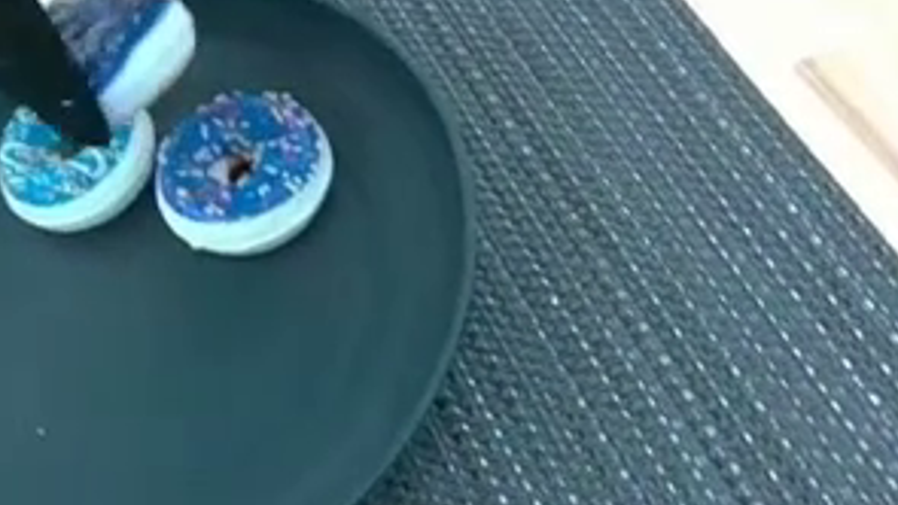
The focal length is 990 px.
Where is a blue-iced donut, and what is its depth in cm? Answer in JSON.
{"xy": [245, 168], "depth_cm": 27.7}
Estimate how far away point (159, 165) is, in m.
0.280
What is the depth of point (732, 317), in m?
0.244
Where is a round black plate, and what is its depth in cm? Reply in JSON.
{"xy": [108, 409], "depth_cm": 27.0}
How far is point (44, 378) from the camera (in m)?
0.279
